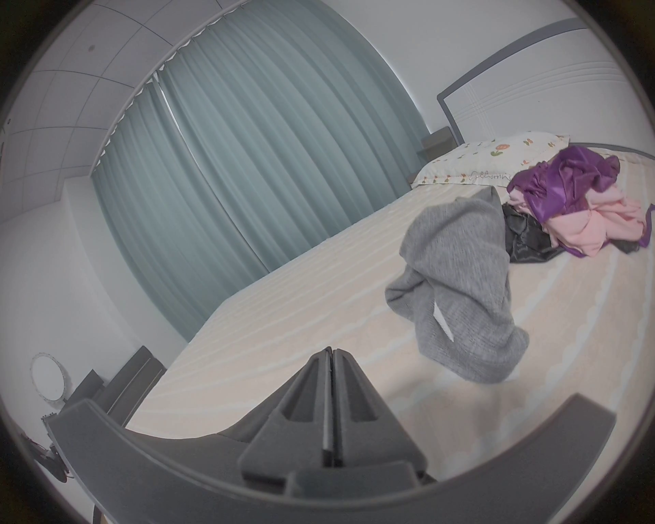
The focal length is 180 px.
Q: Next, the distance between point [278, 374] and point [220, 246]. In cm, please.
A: 142.9 cm
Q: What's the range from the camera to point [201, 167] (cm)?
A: 114.5 cm
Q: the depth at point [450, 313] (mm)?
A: 140 mm
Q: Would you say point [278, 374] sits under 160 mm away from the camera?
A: no
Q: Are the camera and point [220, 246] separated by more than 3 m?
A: no
